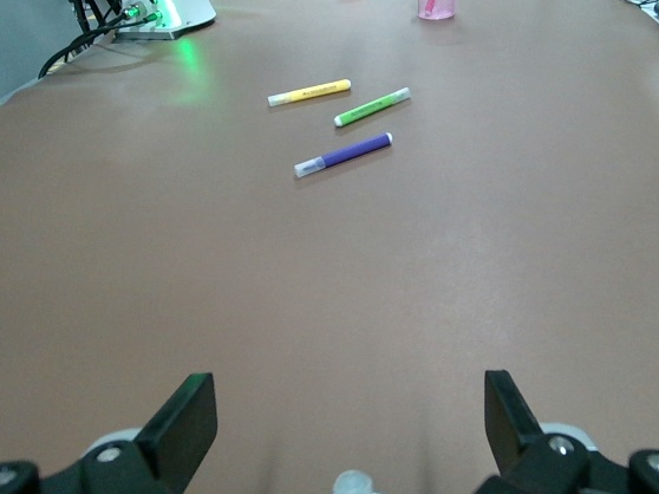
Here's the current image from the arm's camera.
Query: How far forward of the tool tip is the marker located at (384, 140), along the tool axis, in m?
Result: Roughly 0.435 m.
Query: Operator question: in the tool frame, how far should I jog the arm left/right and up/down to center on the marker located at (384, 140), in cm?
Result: Go 2.0 cm right and 10.2 cm up.
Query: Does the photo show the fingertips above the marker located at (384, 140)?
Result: No.
